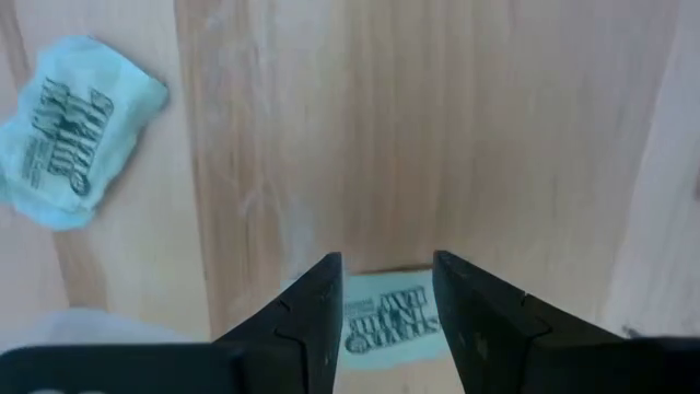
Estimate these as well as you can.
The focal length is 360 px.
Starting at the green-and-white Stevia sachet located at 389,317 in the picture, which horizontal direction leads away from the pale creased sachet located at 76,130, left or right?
right

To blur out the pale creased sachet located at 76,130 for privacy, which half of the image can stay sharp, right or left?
right

